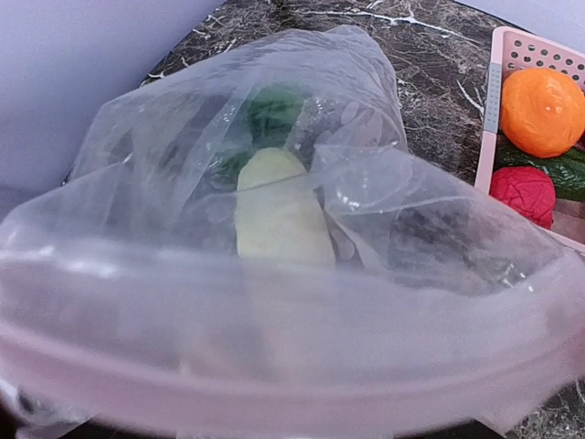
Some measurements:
Tell me how far into the scene the spot at <84, 79> sits, measured from the camera. A rough figure will do.
~16 in
Tell me how far into the scene the spot at <197, 20> sits, measured from the camera. A rough figure will do.
~19 in
Tell me how far into the scene the spot at <438, 54> sits, measured from the camera. A rough figure will do.
~13 in
Tell me how far into the scene the spot at <61, 47> sits, measured from the camera. A rough figure will do.
~14 in
Tell me how far into the scene the spot at <554, 196> sits, measured from the camera. A rough figure will do.
~7 in
